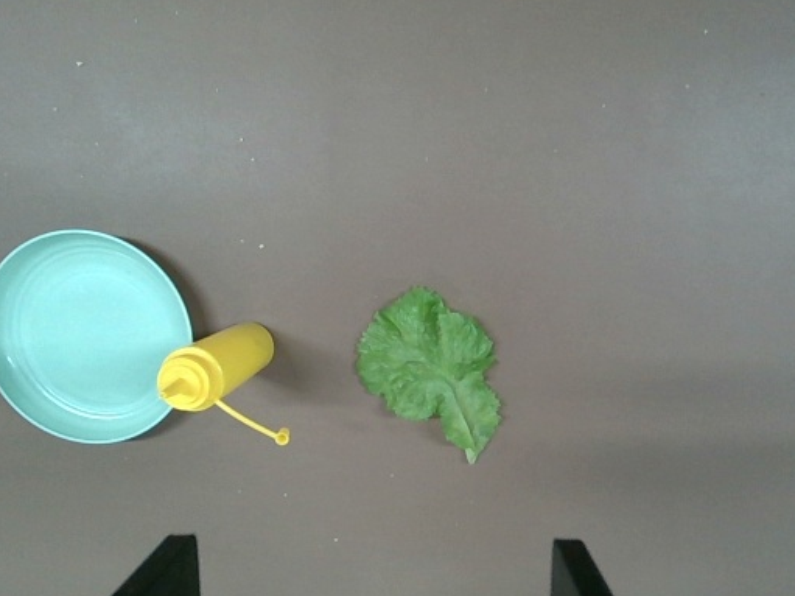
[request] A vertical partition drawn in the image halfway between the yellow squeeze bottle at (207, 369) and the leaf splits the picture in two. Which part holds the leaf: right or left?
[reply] right
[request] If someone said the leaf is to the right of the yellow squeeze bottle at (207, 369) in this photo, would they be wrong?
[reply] no
